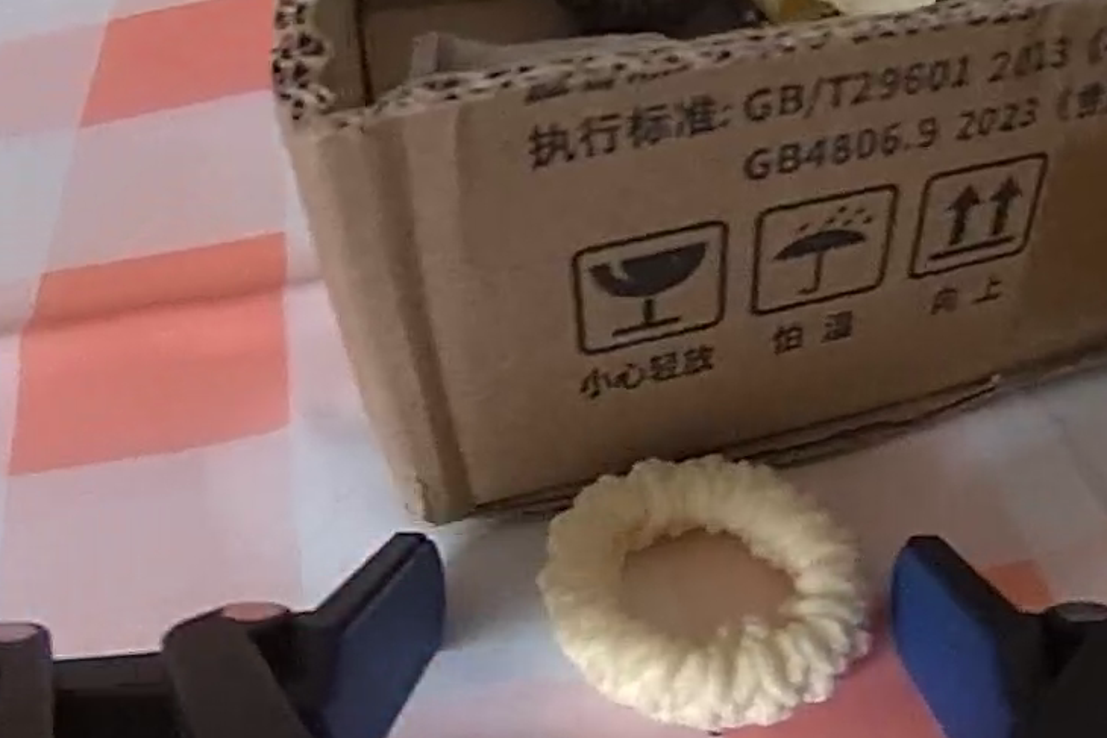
Input: How wide do my fingers need to spread to hold the cream scrunchie seen at [752, 672] in millimeters?
Output: 44 millimetres
Input: How far is the cardboard box seen at [769, 240] from where the picture was taken in millimeters?
Output: 147 millimetres
